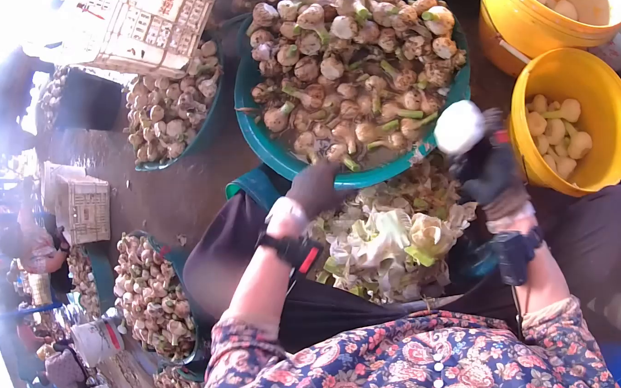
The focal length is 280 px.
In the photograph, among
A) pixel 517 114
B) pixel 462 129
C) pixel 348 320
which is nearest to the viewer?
pixel 462 129

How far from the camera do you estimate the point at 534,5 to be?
24.7cm

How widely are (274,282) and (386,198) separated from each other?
32.0 centimetres

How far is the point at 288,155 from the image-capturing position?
66.9 centimetres

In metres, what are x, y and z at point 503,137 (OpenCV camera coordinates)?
(0.240, -0.071, 0.291)

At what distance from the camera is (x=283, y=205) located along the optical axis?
40.1cm

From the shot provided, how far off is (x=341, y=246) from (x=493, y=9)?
578 mm

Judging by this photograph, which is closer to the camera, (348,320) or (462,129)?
(462,129)

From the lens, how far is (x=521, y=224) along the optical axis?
28.1 cm

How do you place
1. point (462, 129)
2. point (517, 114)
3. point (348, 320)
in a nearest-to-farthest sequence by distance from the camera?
point (462, 129), point (517, 114), point (348, 320)

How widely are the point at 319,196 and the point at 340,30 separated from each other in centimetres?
34.0

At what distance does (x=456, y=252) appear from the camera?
546 mm

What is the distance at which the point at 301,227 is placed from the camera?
0.392 m

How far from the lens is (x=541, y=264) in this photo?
253 millimetres

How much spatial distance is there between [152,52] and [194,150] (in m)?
0.494

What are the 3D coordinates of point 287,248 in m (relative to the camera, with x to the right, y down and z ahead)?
(-0.032, 0.074, 0.386)

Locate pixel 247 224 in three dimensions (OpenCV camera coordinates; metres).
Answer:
(-0.121, 0.059, 0.529)

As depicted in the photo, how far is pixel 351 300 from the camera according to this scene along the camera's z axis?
0.503 metres

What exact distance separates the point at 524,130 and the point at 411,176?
0.899 feet

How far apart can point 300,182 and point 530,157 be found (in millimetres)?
373

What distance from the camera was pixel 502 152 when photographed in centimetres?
29.3

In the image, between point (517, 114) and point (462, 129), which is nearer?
point (462, 129)
